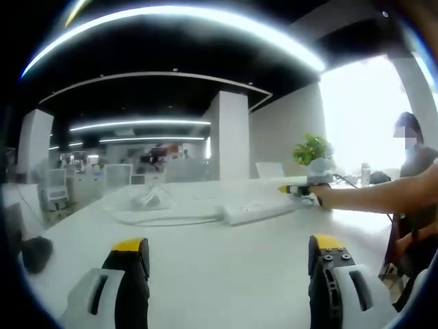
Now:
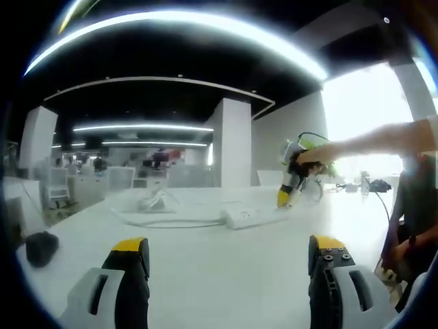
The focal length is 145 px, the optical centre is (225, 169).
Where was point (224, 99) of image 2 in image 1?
[221, 92]
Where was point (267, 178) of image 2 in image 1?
[266, 170]
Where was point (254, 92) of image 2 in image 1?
[250, 84]
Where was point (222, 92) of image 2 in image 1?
[219, 85]
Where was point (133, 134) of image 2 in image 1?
[130, 131]
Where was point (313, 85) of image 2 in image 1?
[310, 76]
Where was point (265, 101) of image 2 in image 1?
[262, 93]
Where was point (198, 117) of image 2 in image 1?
[195, 111]
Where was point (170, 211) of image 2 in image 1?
[165, 208]
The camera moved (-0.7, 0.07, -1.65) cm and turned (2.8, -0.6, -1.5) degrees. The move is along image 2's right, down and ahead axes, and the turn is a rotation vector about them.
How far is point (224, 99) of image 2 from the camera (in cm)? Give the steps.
Same point in image 1: (221, 92)
Lens distortion: too large to triangulate
Estimated depth ≈ 293.3 cm
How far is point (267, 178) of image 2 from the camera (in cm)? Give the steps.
Same point in image 1: (266, 170)
Lens distortion: small
With the camera's turn undone = (266, 170) rotated by (-2.8, 0.6, 1.5) degrees = (268, 178)
Parallax in x = 268 − 267 = 1 px, too small to triangulate
Estimated depth ≈ 157.9 cm
